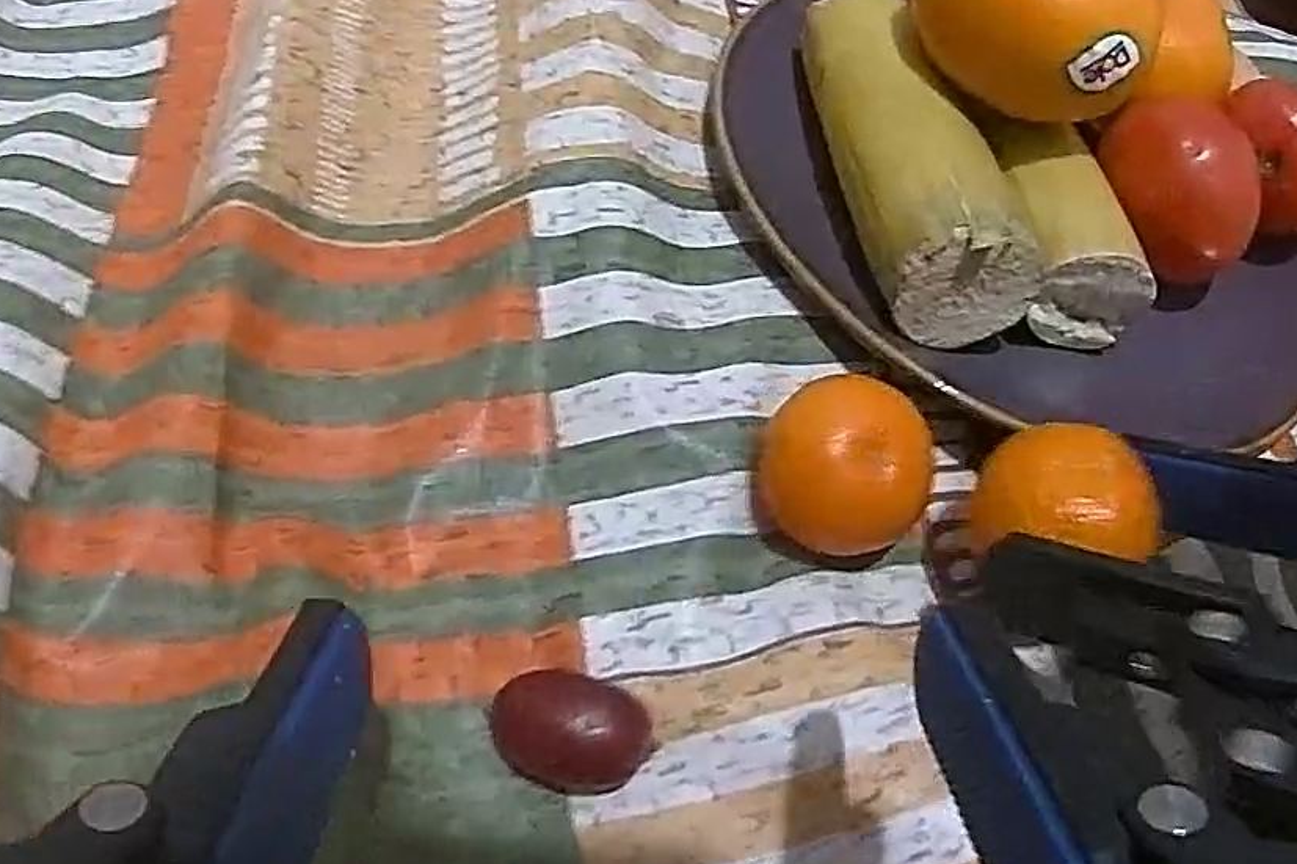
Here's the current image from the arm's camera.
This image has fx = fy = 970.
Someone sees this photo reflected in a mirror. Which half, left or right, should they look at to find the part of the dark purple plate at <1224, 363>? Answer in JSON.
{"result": "left"}

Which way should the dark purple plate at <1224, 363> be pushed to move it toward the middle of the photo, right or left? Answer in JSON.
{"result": "left"}

